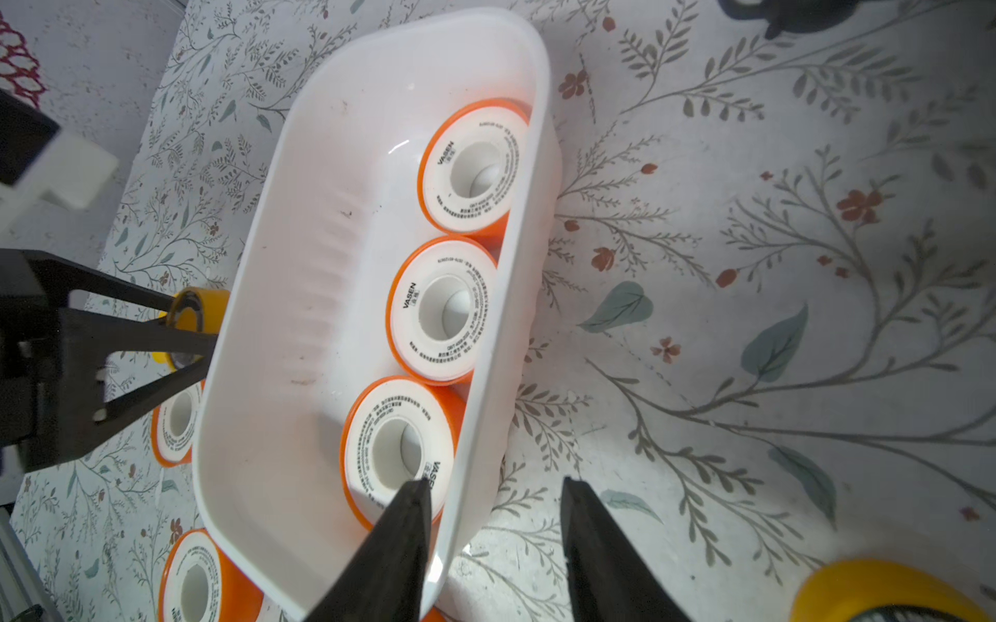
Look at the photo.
Aligning with the yellow spool at (856, 586). Lateral correction? Vertical correction?
112 millimetres to the right and 34 millimetres down
